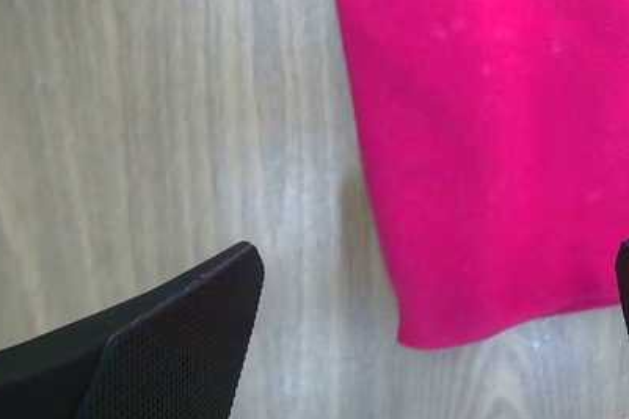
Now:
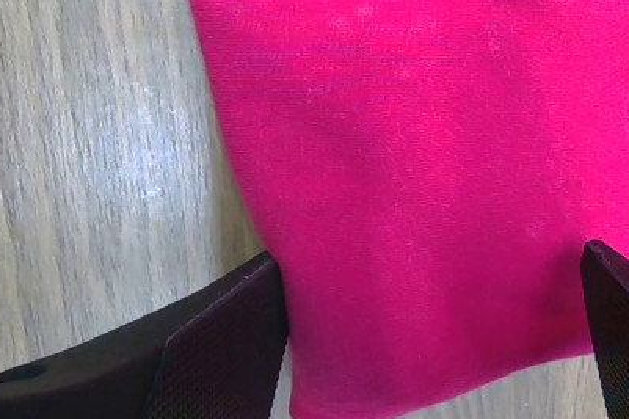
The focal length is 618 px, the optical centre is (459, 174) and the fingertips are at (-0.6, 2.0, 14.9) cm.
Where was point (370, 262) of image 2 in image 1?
[457, 211]
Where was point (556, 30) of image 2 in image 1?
[606, 34]
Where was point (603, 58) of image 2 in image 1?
out of view
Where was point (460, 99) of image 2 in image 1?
[530, 89]
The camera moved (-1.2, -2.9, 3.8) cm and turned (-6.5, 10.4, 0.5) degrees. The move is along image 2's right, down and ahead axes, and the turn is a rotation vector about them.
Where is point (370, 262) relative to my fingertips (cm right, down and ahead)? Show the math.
Match in image 1: (457, 211)
Lens distortion: small
Without the rotation = (457, 211) rotated by (6.5, -10.4, -0.5) degrees = (343, 141)
Shift in y = 141 - 262 = -121 px
Pixels from centre = 141 - 174 = -33 px
Depth = (focal length * move down - pixels from centre * move ahead) / shift = (618 * (-2.9) - (-33) * 3.8) / (-121) = (-1792.2 - (-125.4)) / (-121) = -1666.8 / (-121) = 13.8 cm
Right of the camera = (x - centre x) * depth / focal length = (370 - 459) * 13.8 / 618 = -2.0 cm
Down from the camera = (y - centre y) * depth / focal length = (262 - 174) * 13.8 / 618 = 2.0 cm
From the fingertips = (right, down, depth) - fingertips = (-2.0, 2.0, 13.8) - (-0.6, 2.0, 14.9) = (-1.4, 0.0, -1.1) cm
If I closed now, would that point be between the fingertips? yes
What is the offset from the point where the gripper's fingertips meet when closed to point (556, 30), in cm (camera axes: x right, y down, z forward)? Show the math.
Match in image 1: (606, 34)
Lens distortion: small
Without the rotation = (606, 34) rotated by (6.5, -10.4, -0.5) degrees = (492, -38)
Shift in y = -38 - 30 = -68 px
Pixels from centre = -38 - 174 = -212 px
Depth = (focal length * move down - pixels from centre * move ahead) / shift = (618 * (-2.9) - (-212) * 3.8) / (-68) = (-1792.2 - (-805.6)) / (-68) = -986.6 / (-68) = 14.5 cm
Right of the camera = (x - centre x) * depth / focal length = (556 - 459) * 14.5 / 618 = 2.3 cm
Down from the camera = (y - centre y) * depth / focal length = (30 - 174) * 14.5 / 618 = -3.4 cm
From the fingertips = (right, down, depth) - fingertips = (2.3, -3.4, 14.5) - (-0.6, 2.0, 14.9) = (2.9, -5.4, -0.4) cm
If I closed now, would that point be between the fingertips? no
